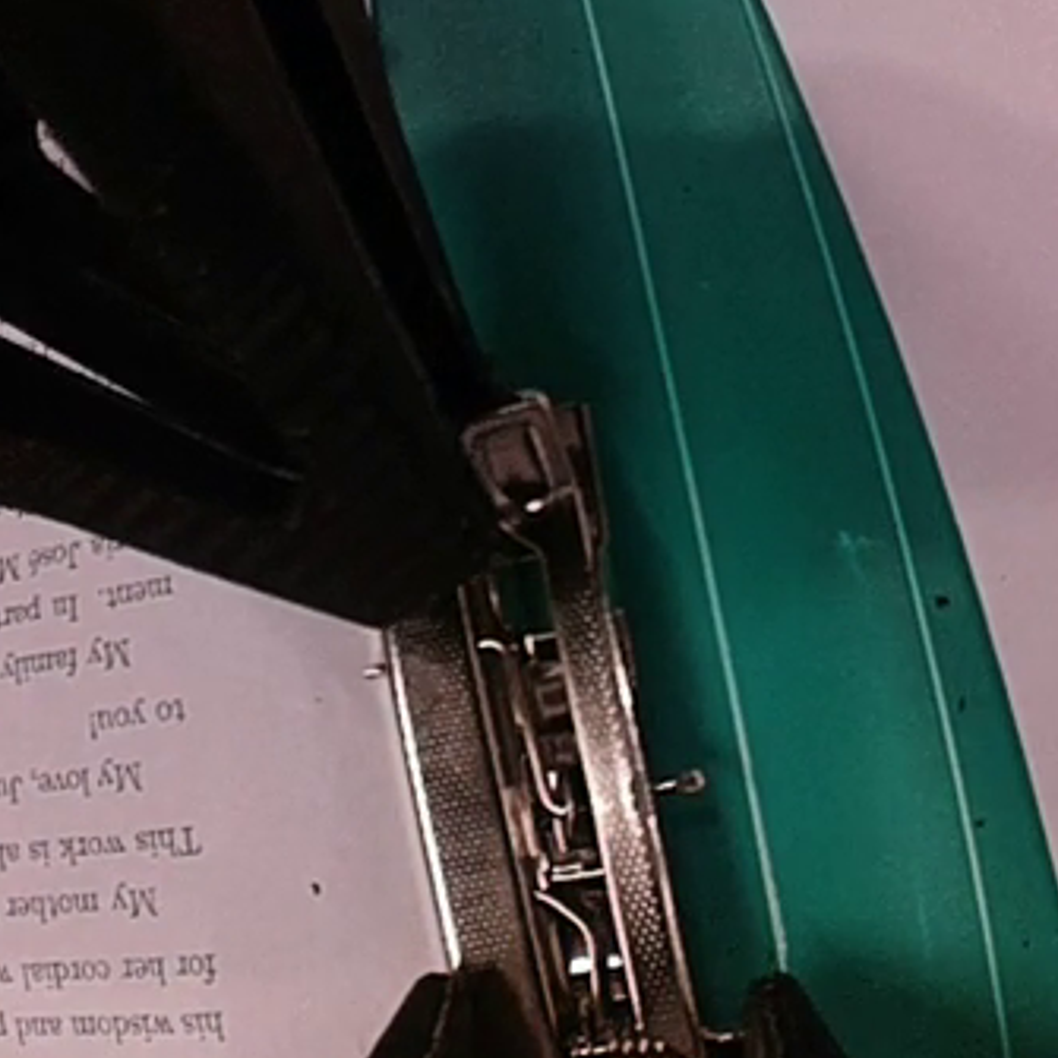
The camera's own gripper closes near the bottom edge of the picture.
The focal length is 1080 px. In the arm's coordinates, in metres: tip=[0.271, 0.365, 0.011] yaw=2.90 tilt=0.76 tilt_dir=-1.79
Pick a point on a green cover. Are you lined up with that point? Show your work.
Green cover: pixel (652, 244)
Spot straight below the gripper: (610, 1024)
Error right in the picture ≈ 0.005 m
Error up in the picture ≈ 0.081 m
Picture right, in the arm's axes = (cos(yaw), sin(yaw)) = (cos(2.90), sin(2.90)) = (-0.971, 0.239)
Picture up, in the arm's axes = (-sin(yaw), cos(yaw)) = (-0.239, -0.971)
Move = error right × picture right + error up × picture up = 0.005 × (-0.971, 0.239) + 0.081 × (-0.239, -0.971) = (-0.024, -0.077) m
Target = tip + move = (0.271, 0.365) + (-0.024, -0.077) = (0.247, 0.288) m
Distance to move = √((-0.024)² + (-0.077)²) = 0.081 m
Lined up (within 0.02 m)? 0.081 ≥ 0.02, so no
